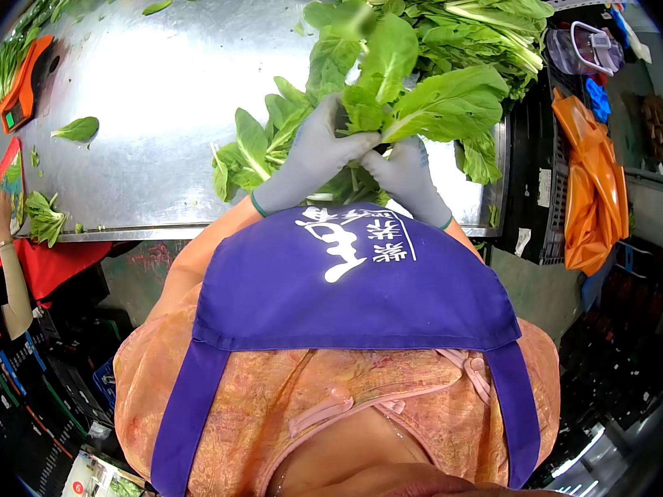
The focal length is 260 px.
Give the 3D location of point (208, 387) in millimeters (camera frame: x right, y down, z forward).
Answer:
(-81, 91, 136)

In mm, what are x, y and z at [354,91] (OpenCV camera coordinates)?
(25, -172, 240)

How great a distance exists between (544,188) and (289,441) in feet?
1.827

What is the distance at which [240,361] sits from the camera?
6.03 inches

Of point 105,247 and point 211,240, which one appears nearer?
point 211,240

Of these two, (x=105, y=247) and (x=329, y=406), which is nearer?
(x=329, y=406)

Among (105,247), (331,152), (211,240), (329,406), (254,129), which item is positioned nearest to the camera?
(329,406)

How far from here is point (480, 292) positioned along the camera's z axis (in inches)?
7.37

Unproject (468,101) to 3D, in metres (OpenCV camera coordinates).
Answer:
(0.125, -0.134, 0.180)

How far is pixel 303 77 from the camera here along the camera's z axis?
1.260ft

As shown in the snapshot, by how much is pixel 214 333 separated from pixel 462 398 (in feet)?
0.579

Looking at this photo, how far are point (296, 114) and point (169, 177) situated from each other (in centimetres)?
27.5

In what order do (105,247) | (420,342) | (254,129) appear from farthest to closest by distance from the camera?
(105,247) > (254,129) > (420,342)

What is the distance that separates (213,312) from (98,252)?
0.983m

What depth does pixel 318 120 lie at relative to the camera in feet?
0.851

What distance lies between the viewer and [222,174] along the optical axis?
405 mm

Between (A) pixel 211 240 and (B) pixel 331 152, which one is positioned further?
(A) pixel 211 240

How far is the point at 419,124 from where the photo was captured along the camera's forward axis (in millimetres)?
226

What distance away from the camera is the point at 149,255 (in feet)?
4.104

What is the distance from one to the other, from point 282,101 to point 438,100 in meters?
0.258

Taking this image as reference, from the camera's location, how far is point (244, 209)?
0.974 feet

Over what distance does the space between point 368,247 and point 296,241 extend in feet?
0.210

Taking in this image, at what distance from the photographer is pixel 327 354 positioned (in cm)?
15.1
